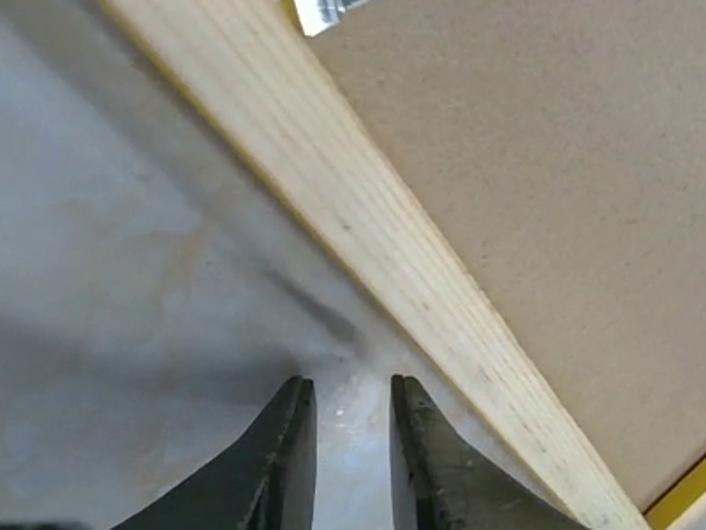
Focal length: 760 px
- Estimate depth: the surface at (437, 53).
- 11.7 centimetres.
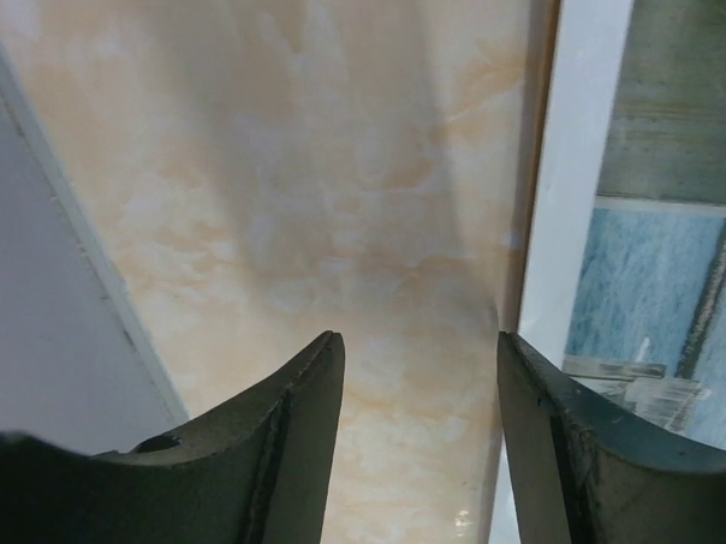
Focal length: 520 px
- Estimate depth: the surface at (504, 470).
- 17.9 centimetres.
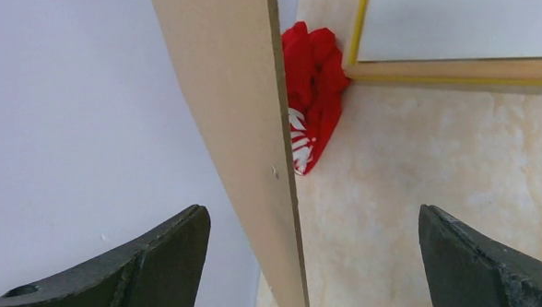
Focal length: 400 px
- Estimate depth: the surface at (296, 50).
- 53.2 centimetres.
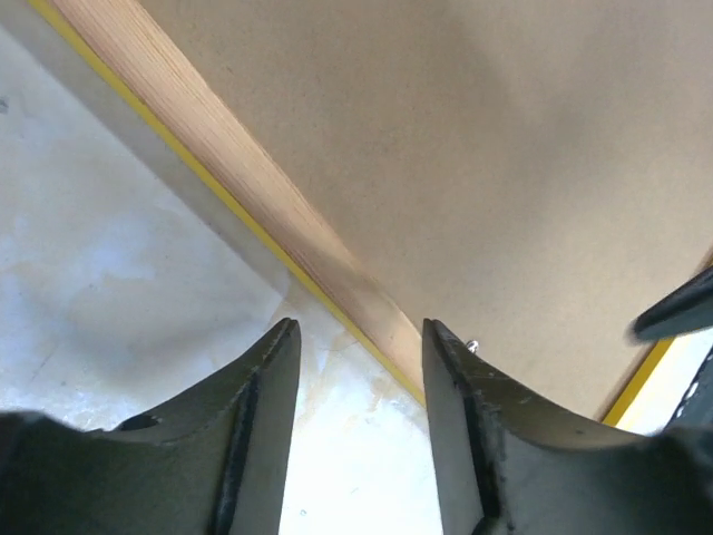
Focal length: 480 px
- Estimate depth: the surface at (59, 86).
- 11.7 centimetres.
